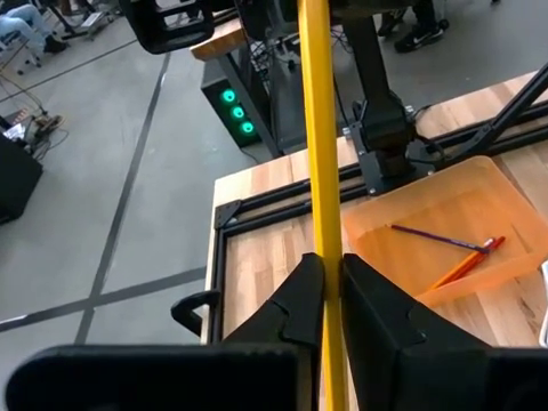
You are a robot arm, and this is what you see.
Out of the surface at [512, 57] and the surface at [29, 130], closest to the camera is the surface at [512, 57].
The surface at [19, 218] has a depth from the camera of 3.18 m.
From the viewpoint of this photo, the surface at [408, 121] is 0.57 m away.
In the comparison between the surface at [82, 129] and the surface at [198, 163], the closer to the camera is the surface at [198, 163].
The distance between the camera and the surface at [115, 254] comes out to 2.37 m.
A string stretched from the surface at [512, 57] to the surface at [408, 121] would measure 2.04 m.
